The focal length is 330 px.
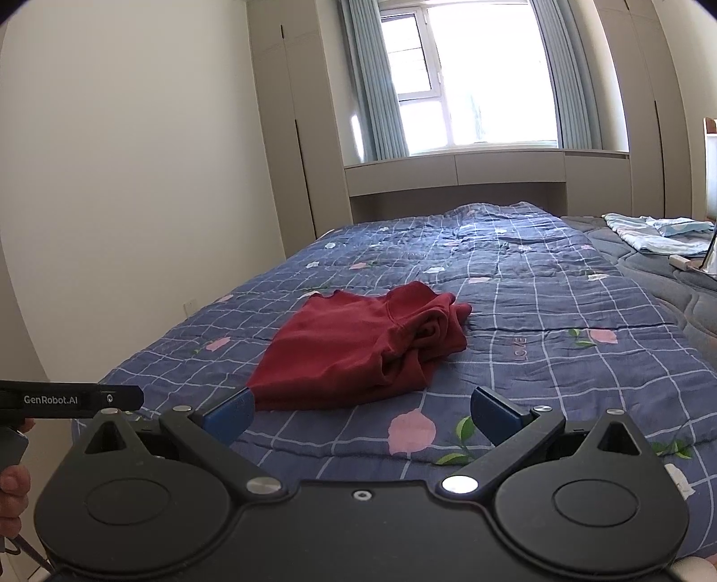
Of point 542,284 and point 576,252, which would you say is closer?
point 542,284

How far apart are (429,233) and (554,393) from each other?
37.85 inches

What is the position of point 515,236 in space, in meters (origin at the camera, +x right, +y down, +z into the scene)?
(0.456, -0.212, 0.916)

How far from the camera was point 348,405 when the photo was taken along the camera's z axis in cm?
32.9

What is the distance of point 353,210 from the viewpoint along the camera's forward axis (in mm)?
2138

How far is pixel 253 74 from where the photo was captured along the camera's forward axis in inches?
73.62

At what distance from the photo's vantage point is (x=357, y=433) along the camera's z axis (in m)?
0.288

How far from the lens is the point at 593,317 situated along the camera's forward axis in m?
0.408

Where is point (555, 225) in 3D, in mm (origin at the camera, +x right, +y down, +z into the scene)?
(628, -266, 945)

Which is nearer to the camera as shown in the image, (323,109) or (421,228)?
(421,228)

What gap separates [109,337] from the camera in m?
1.087

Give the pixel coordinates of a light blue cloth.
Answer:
(654, 230)

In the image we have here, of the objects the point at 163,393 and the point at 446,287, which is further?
the point at 446,287

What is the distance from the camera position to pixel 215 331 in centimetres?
61.1

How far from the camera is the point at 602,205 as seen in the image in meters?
1.577

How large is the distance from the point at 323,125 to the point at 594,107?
195.5cm

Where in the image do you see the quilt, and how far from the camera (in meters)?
(559,323), 0.413 meters

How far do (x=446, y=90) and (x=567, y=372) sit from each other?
2506mm

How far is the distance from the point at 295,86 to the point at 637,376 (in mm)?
2347
